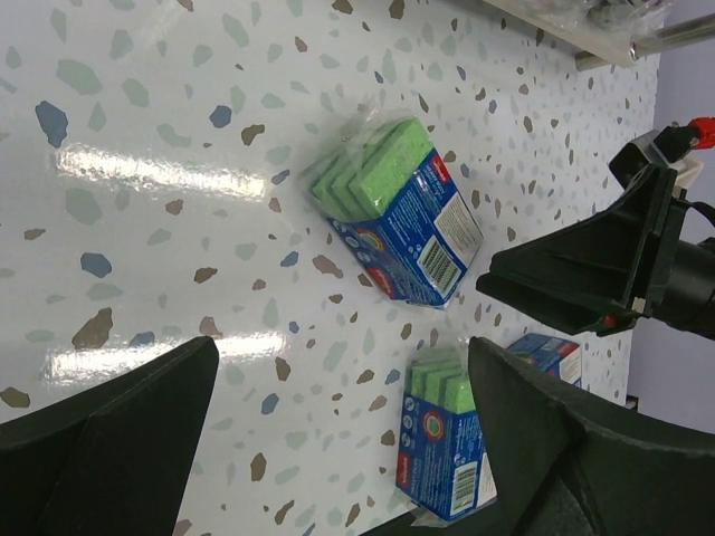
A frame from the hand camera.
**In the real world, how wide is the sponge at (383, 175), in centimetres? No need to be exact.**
Close to 3 cm.

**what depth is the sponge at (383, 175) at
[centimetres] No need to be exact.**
28 cm from the camera.

